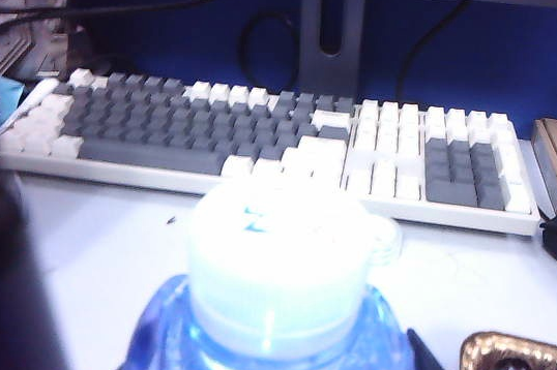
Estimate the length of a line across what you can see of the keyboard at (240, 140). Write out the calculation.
Physical size: about 43.8 cm
Endpoints: (17, 112), (526, 176)
Size in the image = sqrt((526 - 17)^2 + (176 - 112)^2) = 513 px
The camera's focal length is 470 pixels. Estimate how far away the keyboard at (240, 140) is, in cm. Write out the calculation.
Distance from the camera = focal length * physical size / size in the image = 470 * 43.8 / 513 = 40.1 cm
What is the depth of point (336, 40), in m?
0.493
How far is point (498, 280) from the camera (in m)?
0.331
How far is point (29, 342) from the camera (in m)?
0.265
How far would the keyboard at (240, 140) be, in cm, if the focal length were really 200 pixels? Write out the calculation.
Distance from the camera = focal length * physical size / size in the image = 200 * 43.8 / 513 = 17.1 cm
